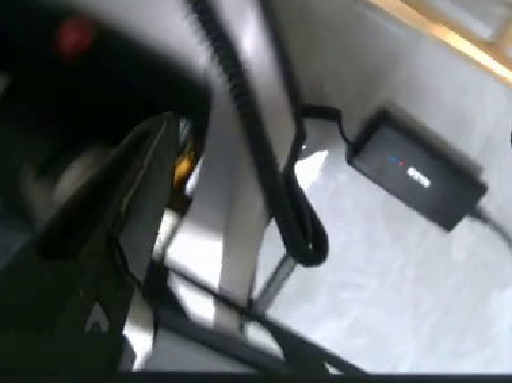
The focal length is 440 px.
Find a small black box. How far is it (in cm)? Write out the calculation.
Location: (420, 167)
Opposite edges: (361, 130), (473, 208)
Apparent span = √((473 - 361)² + (208 - 130)²) = 136 px
Actual span ≈ 23.1 cm
Depth = focal length · actual span / apparent span = 440 · 23.1 / 136 = 74.7 cm
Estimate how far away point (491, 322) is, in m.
0.834
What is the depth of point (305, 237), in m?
0.500
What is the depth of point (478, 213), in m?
0.748
